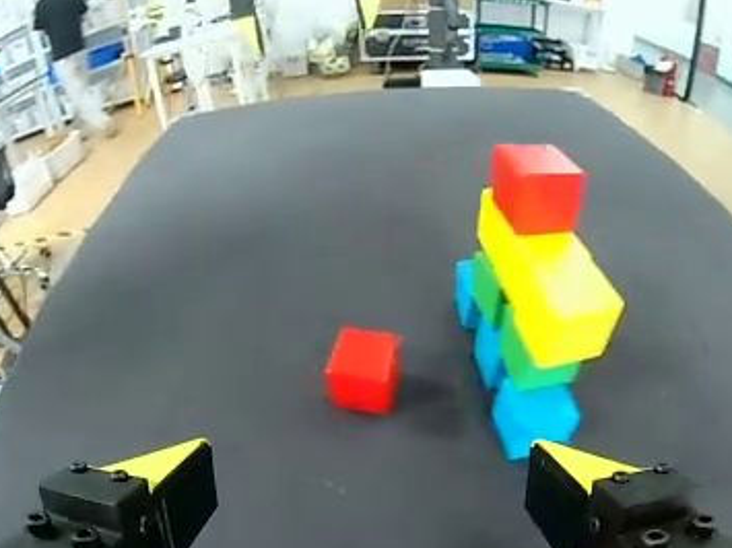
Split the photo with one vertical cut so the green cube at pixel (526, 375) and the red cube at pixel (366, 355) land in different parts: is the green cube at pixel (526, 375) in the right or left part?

right

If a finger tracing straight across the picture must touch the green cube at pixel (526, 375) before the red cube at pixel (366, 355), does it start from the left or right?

right

